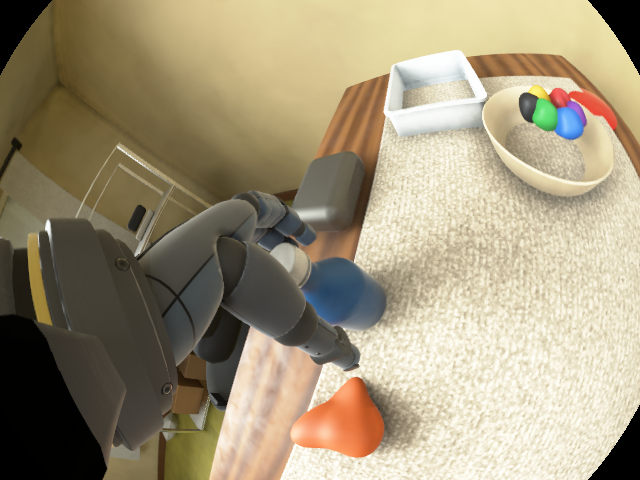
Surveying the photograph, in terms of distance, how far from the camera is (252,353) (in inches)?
11.06

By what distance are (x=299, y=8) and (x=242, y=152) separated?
1.030 m

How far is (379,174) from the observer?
0.902 feet

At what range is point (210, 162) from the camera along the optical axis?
154.6 cm

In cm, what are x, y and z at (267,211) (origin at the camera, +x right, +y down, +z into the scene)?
(-3.0, -1.6, 12.2)

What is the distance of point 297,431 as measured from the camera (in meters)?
0.140

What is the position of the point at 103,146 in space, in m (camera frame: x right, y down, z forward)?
(-2.016, -0.871, 1.152)

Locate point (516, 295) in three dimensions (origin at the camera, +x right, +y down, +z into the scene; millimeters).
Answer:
(164, 46, 124)

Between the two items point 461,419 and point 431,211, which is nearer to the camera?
point 461,419

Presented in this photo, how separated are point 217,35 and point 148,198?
168.9 cm

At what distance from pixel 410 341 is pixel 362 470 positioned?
14.2 centimetres

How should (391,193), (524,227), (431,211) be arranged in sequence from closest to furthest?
(524,227) → (431,211) → (391,193)

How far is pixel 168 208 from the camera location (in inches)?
70.18

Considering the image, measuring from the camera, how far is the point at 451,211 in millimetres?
194

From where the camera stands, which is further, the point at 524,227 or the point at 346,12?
the point at 346,12

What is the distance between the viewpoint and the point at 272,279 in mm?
74

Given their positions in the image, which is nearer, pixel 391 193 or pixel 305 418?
pixel 305 418

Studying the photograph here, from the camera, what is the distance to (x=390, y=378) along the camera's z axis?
0.158 meters

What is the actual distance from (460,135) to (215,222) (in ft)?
0.979

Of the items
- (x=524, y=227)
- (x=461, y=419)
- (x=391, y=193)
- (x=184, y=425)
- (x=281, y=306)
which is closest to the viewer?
(x=281, y=306)

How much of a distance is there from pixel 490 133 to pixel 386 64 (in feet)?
2.185

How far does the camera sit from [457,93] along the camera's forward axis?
0.825 ft

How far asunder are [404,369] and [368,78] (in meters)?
0.883
